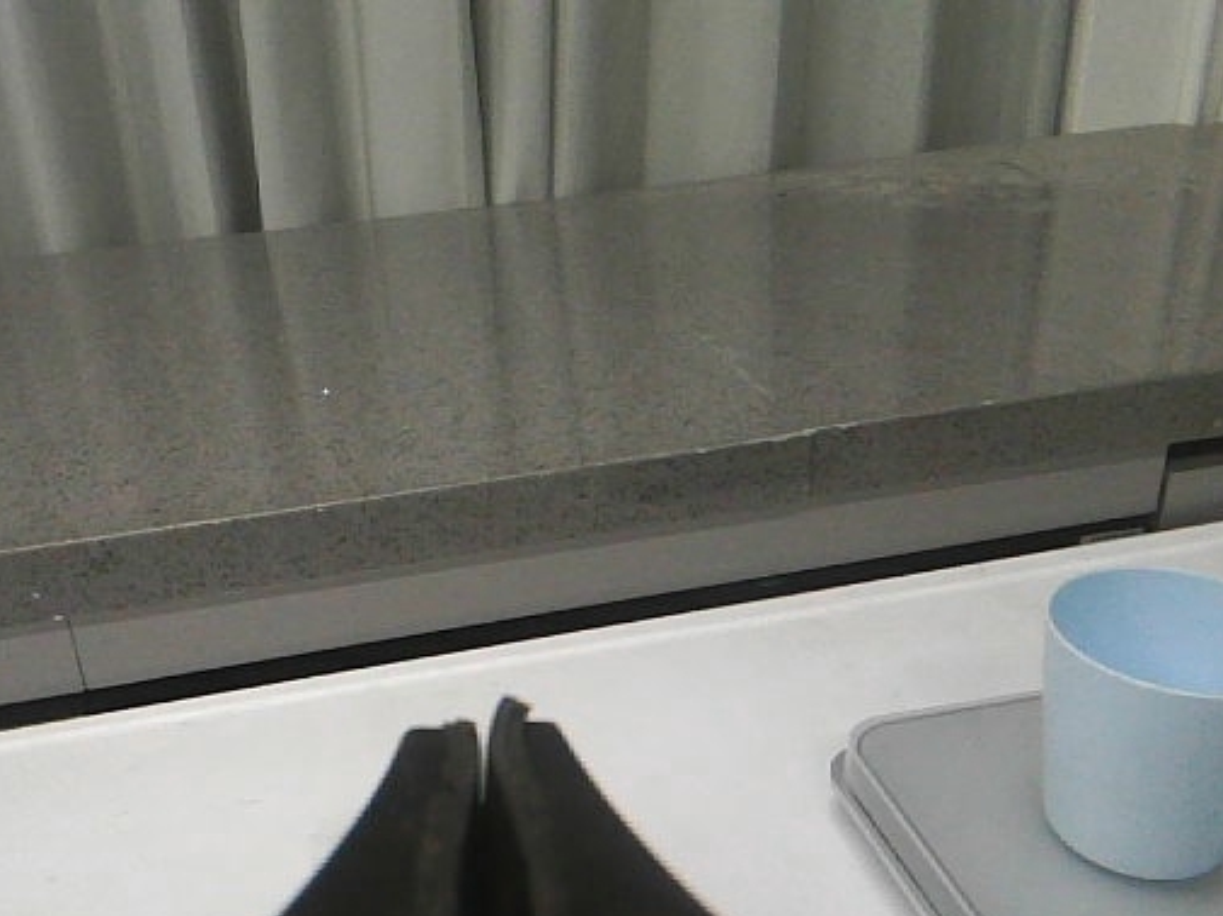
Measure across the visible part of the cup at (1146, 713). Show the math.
Real size ≈ 10.1 cm
Edge pixels: (1146, 570), (1146, 878)
Size in the image = 878 - 570 = 308 px
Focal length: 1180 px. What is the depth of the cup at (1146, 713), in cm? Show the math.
Depth = focal length · real size / size in the image = 1180 · 10.1 / 308 = 38.7 cm
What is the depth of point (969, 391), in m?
0.63
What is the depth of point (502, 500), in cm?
57.6
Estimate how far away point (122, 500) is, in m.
0.58
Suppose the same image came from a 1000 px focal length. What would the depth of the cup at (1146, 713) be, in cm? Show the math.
Depth = focal length · real size / size in the image = 1000 · 10.1 / 308 = 32.8 cm
